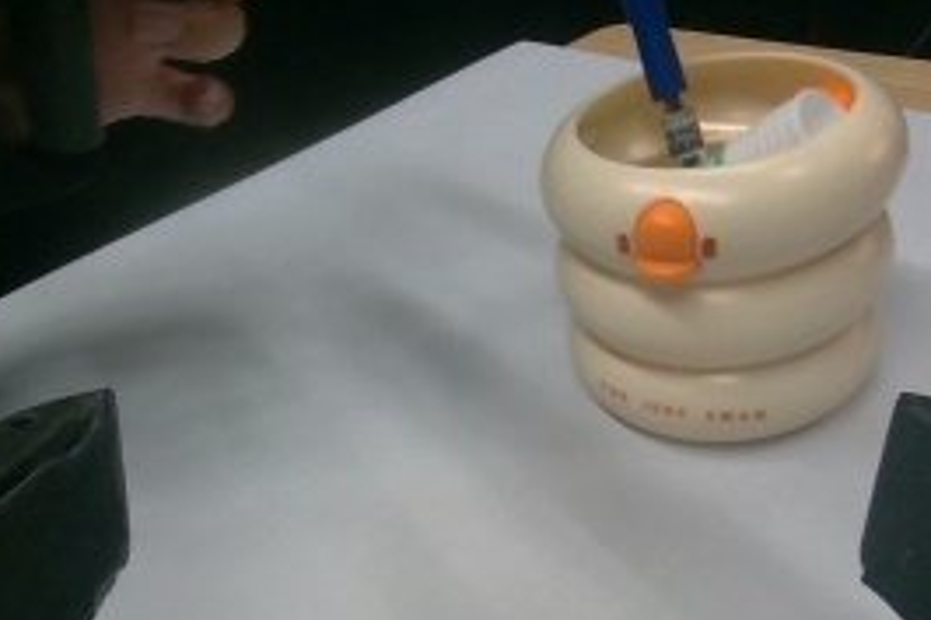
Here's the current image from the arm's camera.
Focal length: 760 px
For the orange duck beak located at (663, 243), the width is 1.8 centimeters.
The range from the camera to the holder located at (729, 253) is 19.9 centimeters.
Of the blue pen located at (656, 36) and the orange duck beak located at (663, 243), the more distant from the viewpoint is the blue pen.
